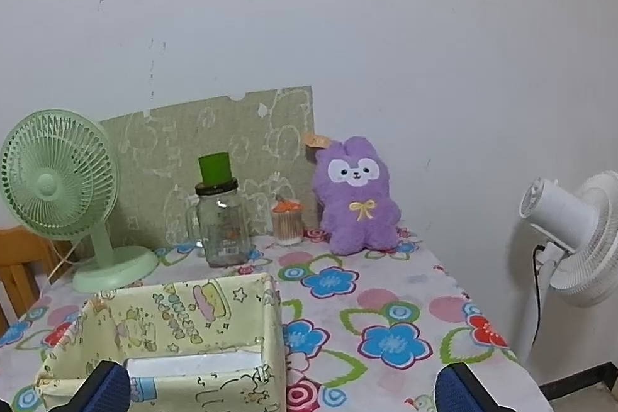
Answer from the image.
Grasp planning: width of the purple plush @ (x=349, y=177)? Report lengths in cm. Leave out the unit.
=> 11.9
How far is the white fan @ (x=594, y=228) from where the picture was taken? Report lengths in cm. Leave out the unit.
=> 56.9
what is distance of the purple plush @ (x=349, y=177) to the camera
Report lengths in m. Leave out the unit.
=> 0.645
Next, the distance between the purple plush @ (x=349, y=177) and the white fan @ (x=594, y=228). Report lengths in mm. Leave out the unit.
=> 501
